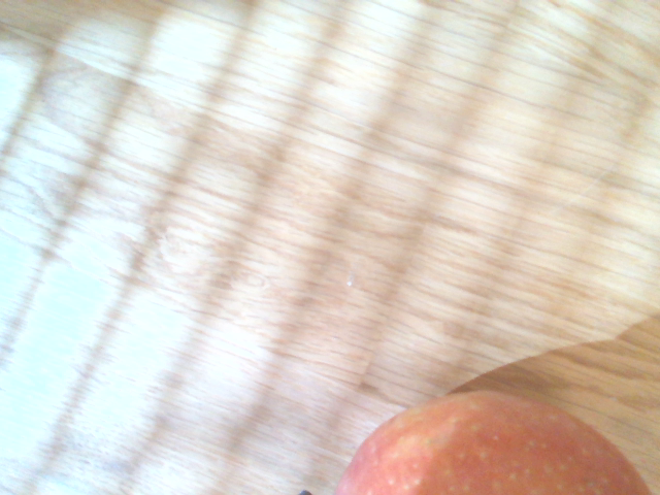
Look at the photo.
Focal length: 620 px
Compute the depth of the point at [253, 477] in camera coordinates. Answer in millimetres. From where the picture was taken, the point at [253, 477] is about 162 mm away.
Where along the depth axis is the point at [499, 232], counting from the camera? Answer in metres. The camera is separated from the point at [499, 232] by 0.167 m.
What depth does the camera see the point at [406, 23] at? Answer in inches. The point at [406, 23] is at a depth of 6.6 in.
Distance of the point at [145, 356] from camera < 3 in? No.
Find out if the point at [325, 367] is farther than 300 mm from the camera No.
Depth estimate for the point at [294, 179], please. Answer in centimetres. In this image, the depth of the point at [294, 179] is roughly 16.6 cm.
